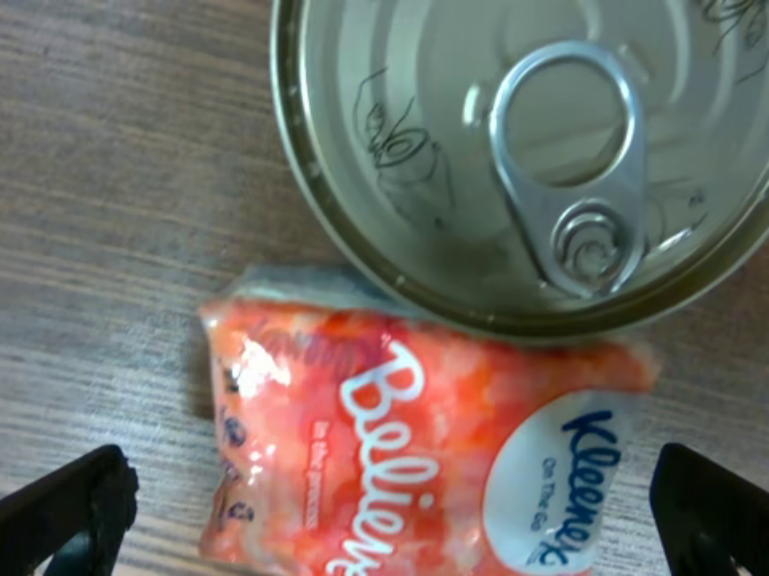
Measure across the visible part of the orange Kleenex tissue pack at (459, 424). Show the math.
Physical size ≈ 6.2 cm
Endpoints: (215, 424), (627, 424)
Apparent size = 627 - 215 = 412 px
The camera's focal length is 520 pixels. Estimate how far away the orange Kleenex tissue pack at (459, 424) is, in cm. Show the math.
Depth = focal length · physical size / apparent size = 520 · 6.2 / 412 = 7.8 cm
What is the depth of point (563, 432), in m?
0.077
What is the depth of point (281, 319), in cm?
7.7
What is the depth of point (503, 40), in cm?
7.0
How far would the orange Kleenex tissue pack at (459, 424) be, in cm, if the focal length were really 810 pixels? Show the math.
Depth = focal length · physical size / apparent size = 810 · 6.2 / 412 = 12.2 cm
